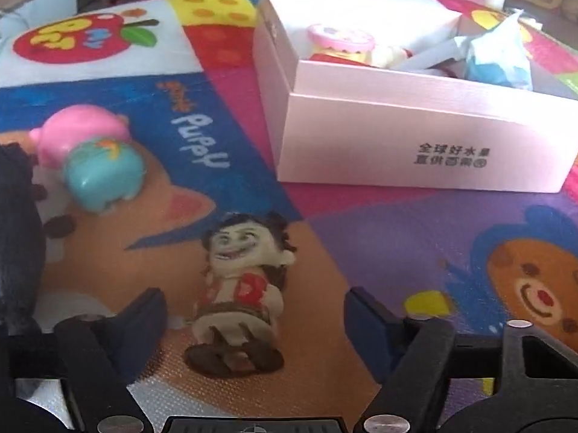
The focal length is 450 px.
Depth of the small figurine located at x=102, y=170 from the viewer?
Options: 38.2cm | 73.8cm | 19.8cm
19.8cm

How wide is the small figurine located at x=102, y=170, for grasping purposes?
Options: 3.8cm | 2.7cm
3.8cm

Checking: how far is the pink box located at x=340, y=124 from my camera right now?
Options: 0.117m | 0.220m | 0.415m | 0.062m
0.220m

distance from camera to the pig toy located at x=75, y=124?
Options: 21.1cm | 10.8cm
21.1cm

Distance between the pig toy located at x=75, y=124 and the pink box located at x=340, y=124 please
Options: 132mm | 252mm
132mm

